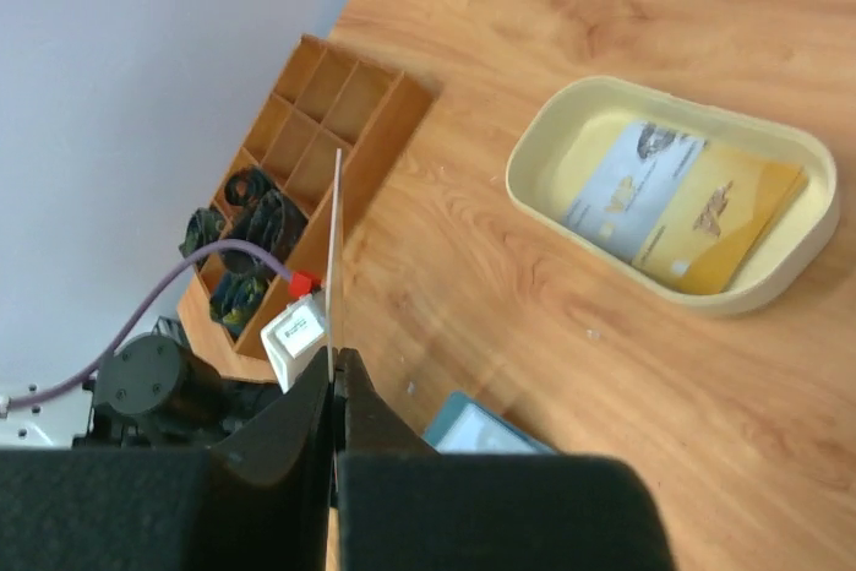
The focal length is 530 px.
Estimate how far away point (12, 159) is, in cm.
67.2
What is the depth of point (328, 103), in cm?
63.5
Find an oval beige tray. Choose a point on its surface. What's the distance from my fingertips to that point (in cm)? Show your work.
Where the fingertips would meet: at (339, 360), depth ≈ 14.9 cm
Oval beige tray: at (588, 113), depth ≈ 38.4 cm
Forward = object depth - fingertip depth = 38.4 - 14.9 = 23.5 cm
Right of the fingertips ≈ 17.3 cm
Down from the fingertips ≈ -15.0 cm
Straight-line distance = sqrt(forward^2 + right^2 + down^2) = sqrt(23.5^2 + 17.3^2 + (-15.0)^2) = 32.8 cm
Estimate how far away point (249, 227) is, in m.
0.60
